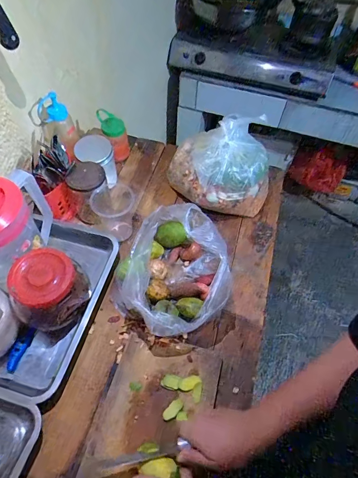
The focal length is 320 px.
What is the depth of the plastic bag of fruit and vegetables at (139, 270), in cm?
61.9
